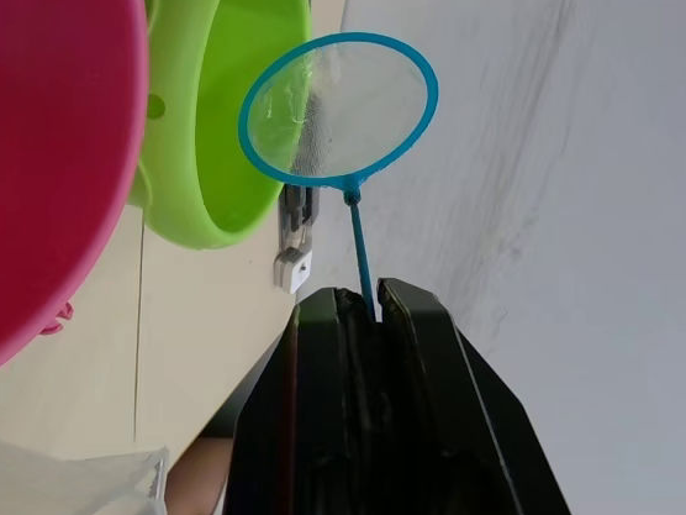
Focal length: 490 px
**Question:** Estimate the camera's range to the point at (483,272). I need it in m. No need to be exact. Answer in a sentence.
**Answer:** The camera is separated from the point at (483,272) by 0.64m.

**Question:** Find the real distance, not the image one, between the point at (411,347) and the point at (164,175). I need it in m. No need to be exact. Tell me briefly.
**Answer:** Straight-line distance, the point at (411,347) to the point at (164,175): 0.14m.

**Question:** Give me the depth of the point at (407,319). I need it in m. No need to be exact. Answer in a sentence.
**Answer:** The distance from the camera to the point at (407,319) comes out to 0.07m.

